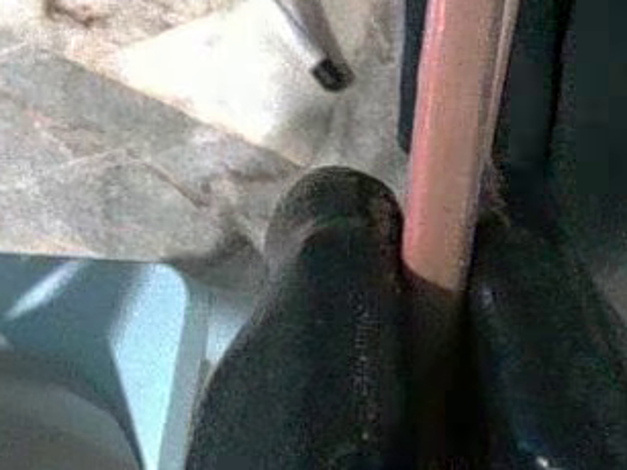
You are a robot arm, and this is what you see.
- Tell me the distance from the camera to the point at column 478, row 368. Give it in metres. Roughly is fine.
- ~0.07 m.
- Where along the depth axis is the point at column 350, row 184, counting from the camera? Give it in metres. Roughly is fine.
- ~0.08 m.
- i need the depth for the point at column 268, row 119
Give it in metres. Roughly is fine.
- ~0.89 m.
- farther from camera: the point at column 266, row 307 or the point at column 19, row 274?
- The point at column 19, row 274.
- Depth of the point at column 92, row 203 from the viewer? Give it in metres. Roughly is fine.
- ~0.91 m.
